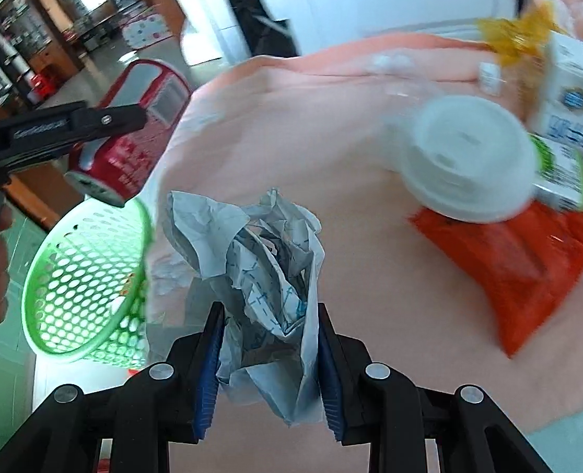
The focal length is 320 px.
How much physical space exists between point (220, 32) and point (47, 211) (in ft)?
5.240

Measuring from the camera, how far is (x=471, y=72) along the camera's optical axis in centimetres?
25.8

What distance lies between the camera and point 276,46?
0.379 meters

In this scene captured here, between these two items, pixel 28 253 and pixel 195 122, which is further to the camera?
pixel 28 253

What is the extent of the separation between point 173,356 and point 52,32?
18.634 ft

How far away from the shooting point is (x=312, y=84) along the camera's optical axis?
0.306 metres

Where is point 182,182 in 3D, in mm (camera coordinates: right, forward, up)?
(-103, 288, 51)

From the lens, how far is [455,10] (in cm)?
25.3

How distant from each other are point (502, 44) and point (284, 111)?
0.761ft

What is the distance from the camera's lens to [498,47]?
0.220 meters

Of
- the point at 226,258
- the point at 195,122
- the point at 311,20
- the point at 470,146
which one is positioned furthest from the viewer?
the point at 195,122

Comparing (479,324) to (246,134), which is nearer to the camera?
(479,324)

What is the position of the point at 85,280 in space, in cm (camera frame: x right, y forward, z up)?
(-36.7, 48.9, -8.0)

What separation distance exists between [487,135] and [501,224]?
0.051 m

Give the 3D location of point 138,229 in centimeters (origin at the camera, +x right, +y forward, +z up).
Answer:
(-23.7, 46.0, 1.1)

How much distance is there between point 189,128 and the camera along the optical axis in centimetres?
33.7

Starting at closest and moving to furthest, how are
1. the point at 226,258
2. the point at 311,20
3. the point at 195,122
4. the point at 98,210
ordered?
the point at 226,258 → the point at 311,20 → the point at 195,122 → the point at 98,210

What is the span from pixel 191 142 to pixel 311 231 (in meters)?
0.253

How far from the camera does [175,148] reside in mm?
323

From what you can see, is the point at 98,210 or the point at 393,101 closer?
the point at 393,101

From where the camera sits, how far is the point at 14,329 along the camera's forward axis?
3.458 feet

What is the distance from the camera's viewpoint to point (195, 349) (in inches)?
3.47

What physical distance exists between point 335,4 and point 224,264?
0.927ft
